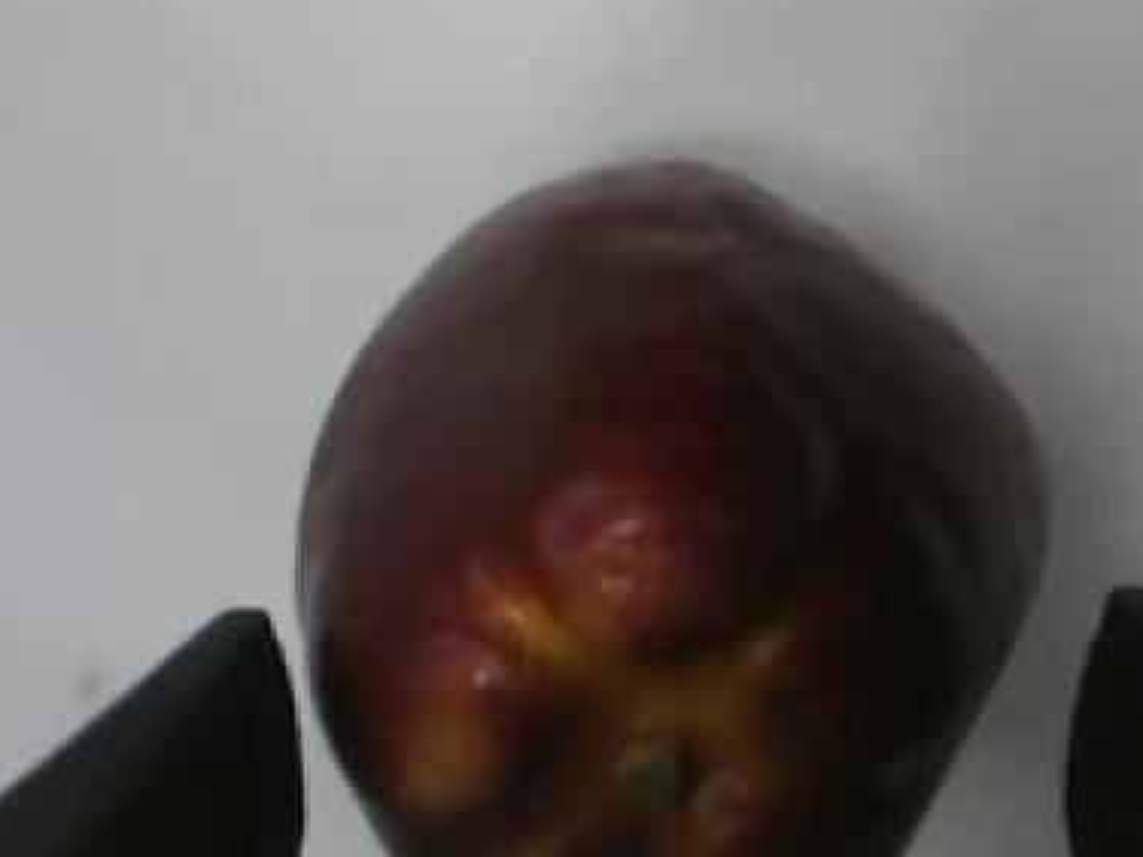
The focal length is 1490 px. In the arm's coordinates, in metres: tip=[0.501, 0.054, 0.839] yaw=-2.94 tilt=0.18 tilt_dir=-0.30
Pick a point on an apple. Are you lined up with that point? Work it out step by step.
Apple: at (676, 566)
Spot straight below the gripper: (691, 729)
Offset right in the image ≈ 0.000 m
Offset up in the image ≈ 0.022 m
Image right, in the arm's axes = (cos(yaw), sin(yaw)) = (cos(-2.94), sin(-2.94)) = (-0.980, -0.200)
Image up, in the arm's axes = (-sin(yaw), cos(yaw)) = (0.200, -0.980)
Move = offset right · image right + offset up · image up = 0.000 · (-0.980, -0.200) + 0.022 · (0.200, -0.980) = (0.004, -0.022) m
Target = tip + move = (0.501, 0.054) + (0.004, -0.022) = (0.505, 0.032) m
Length of the move = √(0.004² + (-0.022)²) = 0.022 m
Lined up (within 0.02 m)? 0.022 ≥ 0.02, so no
